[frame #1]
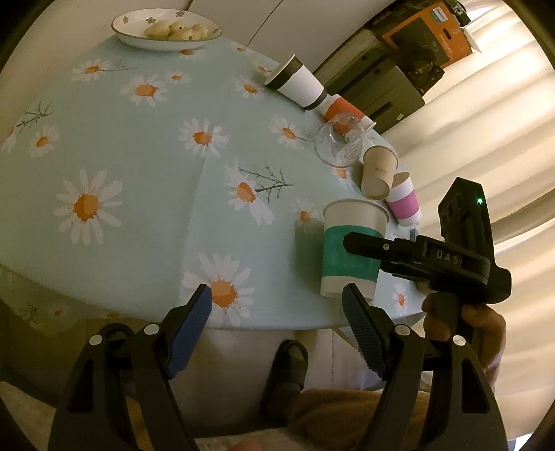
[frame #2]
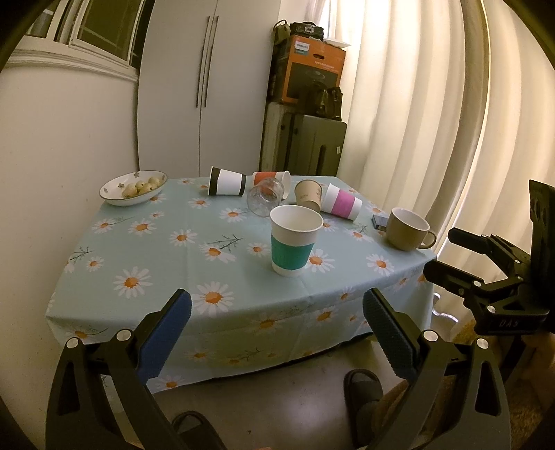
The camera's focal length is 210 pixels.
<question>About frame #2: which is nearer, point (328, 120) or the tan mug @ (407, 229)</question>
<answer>It looks like the tan mug @ (407, 229) is nearer.</answer>
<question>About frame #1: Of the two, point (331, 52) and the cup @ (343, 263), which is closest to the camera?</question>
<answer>Going with the cup @ (343, 263).</answer>
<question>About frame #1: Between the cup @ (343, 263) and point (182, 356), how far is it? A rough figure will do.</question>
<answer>roughly 0.15m</answer>
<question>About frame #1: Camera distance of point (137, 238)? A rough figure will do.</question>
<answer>0.14m, roughly.</answer>
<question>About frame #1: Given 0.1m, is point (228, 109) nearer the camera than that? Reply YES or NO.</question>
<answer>NO</answer>
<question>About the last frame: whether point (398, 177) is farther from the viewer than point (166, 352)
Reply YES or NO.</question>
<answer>YES</answer>
